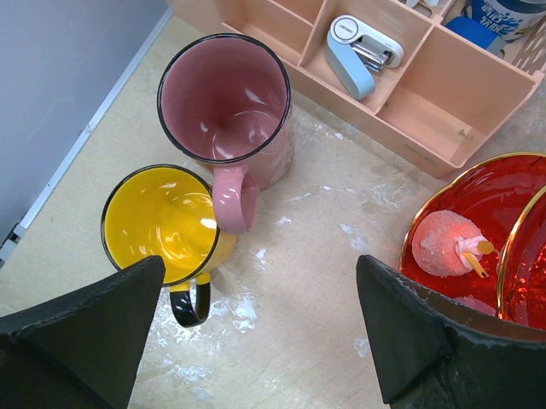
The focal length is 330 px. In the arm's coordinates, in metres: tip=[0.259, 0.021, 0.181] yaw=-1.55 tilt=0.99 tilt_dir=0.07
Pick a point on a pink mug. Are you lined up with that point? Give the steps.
Pink mug: at (224, 106)
Going straight down, the gripper lands at: (279, 262)
Offset right in the picture ≈ -0.046 m
Offset up in the picture ≈ 0.135 m
Picture right, in the arm's axes = (cos(yaw), sin(yaw)) = (cos(-1.55), sin(-1.55)) = (0.021, -1.000)
Picture up, in the arm's axes = (-sin(yaw), cos(yaw)) = (1.000, 0.021)
Move = offset right × picture right + offset up × picture up = -0.046 × (0.021, -1.000) + 0.135 × (1.000, 0.021) = (0.134, 0.049) m
Target = tip + move = (0.259, 0.021) + (0.134, 0.049) = (0.393, 0.070) m
Distance to move = √(0.134² + 0.049²) = 0.143 m
Lined up (within 0.02 m)? 0.143 ≥ 0.02, so no
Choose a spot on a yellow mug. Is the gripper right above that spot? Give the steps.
Yellow mug: at (158, 212)
Going straight down, the gripper lands at: (279, 262)
Offset right in the picture ≈ -0.111 m
Offset up in the picture ≈ 0.044 m
Picture right, in the arm's axes = (cos(yaw), sin(yaw)) = (cos(-1.55), sin(-1.55)) = (0.021, -1.000)
Picture up, in the arm's axes = (-sin(yaw), cos(yaw)) = (1.000, 0.021)
Move = offset right × picture right + offset up × picture up = -0.111 × (0.021, -1.000) + 0.044 × (1.000, 0.021) = (0.042, 0.112) m
Target = tip + move = (0.259, 0.021) + (0.042, 0.112) = (0.301, 0.133) m
Distance to move = √(0.042² + 0.112²) = 0.120 m
Lined up (within 0.02 m)? 0.120 ≥ 0.02, so no
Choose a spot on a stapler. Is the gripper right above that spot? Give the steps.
Stapler: at (357, 50)
Going straight down, the gripper lands at: (279, 262)
Offset right in the picture ≈ 0.070 m
Offset up in the picture ≈ 0.177 m
Picture right, in the arm's axes = (cos(yaw), sin(yaw)) = (cos(-1.55), sin(-1.55)) = (0.021, -1.000)
Picture up, in the arm's axes = (-sin(yaw), cos(yaw)) = (1.000, 0.021)
Move = offset right × picture right + offset up × picture up = 0.070 × (0.021, -1.000) + 0.177 × (1.000, 0.021) = (0.178, -0.066) m
Target = tip + move = (0.259, 0.021) + (0.178, -0.066) = (0.437, -0.045) m
Distance to move = √(0.178² + (-0.066)²) = 0.190 m
Lined up (within 0.02 m)? 0.190 ≥ 0.02, so no
